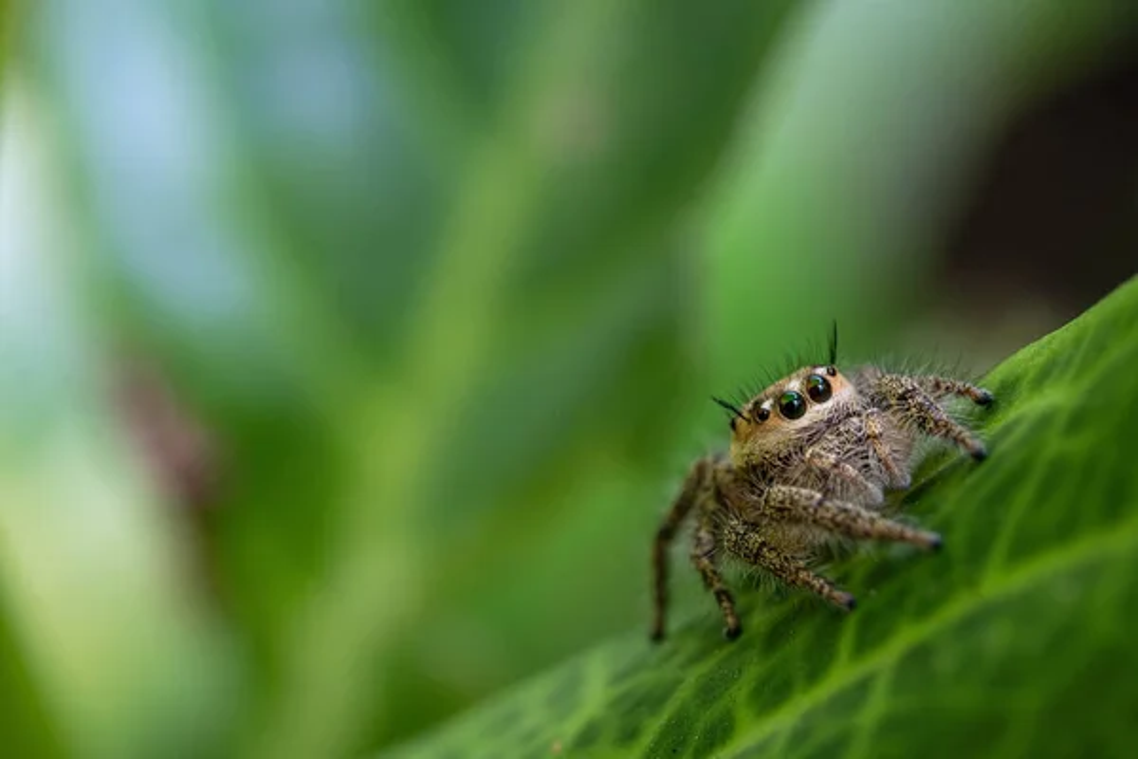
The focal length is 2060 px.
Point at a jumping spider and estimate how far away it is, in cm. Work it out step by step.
Pixel: (808, 475)
Endpoints: (657, 581), (956, 380)
Size in pixels = sqrt((956 - 657)^2 + (581 - 380)^2) = 360 px
Physical size: about 1.2 cm
Depth = focal length * physical size / size in pixels = 2060 * 1.2 / 360 = 6.9 cm
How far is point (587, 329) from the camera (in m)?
0.095
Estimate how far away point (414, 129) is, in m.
0.097
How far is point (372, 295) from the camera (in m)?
0.098
